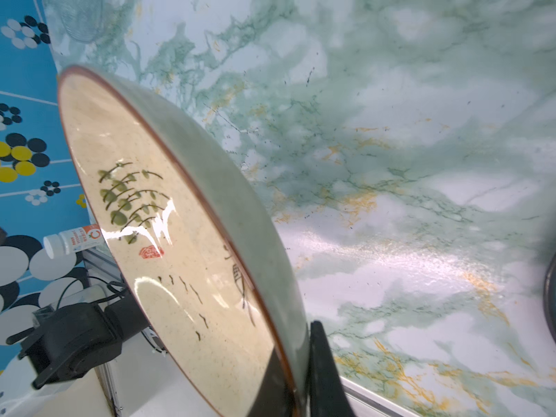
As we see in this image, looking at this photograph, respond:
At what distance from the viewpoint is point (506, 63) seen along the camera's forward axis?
0.426 feet

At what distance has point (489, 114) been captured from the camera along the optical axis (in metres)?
0.138

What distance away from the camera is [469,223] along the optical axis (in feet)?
0.510

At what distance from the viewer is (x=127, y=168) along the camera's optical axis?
0.142 meters

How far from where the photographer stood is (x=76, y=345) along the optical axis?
33.9 centimetres

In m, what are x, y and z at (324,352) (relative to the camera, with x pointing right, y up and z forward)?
(0.015, -0.043, 0.075)

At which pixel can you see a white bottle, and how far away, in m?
(71, 239), 0.473 m

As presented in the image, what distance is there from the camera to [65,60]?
0.425 metres

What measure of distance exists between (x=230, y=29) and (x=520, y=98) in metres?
0.238

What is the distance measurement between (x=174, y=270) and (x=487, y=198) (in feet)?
0.720

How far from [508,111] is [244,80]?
0.687 ft

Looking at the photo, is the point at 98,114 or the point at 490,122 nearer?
the point at 98,114

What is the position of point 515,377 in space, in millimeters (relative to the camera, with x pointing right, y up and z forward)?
(171, -113, 159)

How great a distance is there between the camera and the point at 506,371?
0.162 metres

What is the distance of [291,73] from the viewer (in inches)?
8.02

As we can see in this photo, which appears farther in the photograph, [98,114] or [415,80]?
[415,80]

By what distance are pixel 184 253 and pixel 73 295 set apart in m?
0.636

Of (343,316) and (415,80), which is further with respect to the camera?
(343,316)
